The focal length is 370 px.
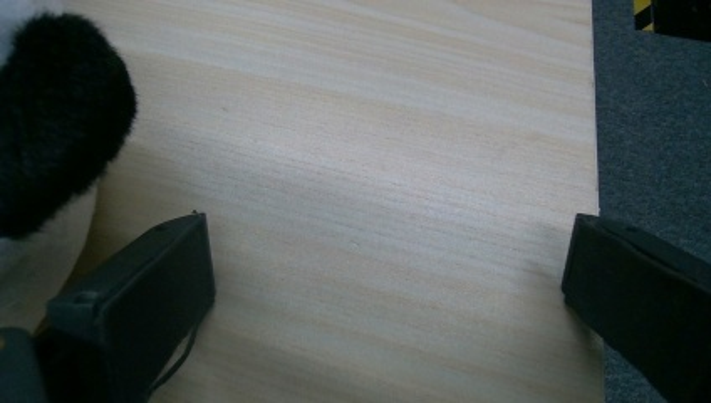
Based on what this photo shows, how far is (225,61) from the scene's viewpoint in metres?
0.136

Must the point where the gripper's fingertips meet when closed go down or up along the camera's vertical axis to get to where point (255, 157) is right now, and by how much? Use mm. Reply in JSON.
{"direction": "up", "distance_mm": 23}

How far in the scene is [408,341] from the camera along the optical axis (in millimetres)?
93

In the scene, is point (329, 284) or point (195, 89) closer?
point (329, 284)

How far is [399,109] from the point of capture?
4.93 inches

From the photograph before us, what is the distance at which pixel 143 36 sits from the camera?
5.64 inches

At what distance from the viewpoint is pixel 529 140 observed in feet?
0.392

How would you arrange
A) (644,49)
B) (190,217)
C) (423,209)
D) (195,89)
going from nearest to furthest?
(190,217), (423,209), (195,89), (644,49)

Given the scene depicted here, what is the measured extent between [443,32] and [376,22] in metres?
0.027

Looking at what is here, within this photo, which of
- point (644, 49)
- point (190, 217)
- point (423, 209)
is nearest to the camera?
point (190, 217)

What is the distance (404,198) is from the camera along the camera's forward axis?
0.110 m

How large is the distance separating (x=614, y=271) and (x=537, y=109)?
71 millimetres

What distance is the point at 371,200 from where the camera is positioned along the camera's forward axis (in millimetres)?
110

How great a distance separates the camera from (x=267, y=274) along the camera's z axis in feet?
0.330

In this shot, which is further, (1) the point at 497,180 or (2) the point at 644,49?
(2) the point at 644,49

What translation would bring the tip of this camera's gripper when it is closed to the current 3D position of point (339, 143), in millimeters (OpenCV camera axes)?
(-14, -28, 7)

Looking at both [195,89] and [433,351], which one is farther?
[195,89]

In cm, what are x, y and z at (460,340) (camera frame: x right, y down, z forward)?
(2.7, 3.5, 9.3)

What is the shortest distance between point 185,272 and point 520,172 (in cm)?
9.8

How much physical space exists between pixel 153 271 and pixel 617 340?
0.292 feet

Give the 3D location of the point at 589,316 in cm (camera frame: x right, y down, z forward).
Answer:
(5.2, 2.5, 7.9)

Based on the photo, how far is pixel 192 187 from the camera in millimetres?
113

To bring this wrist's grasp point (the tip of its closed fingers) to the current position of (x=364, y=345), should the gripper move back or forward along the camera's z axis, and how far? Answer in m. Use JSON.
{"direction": "back", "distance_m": 0.020}

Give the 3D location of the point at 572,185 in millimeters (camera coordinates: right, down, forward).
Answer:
(68, -5, 112)

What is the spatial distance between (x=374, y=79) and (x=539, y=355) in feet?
0.329

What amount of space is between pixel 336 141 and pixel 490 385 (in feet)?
0.268

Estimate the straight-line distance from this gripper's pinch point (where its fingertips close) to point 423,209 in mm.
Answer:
14
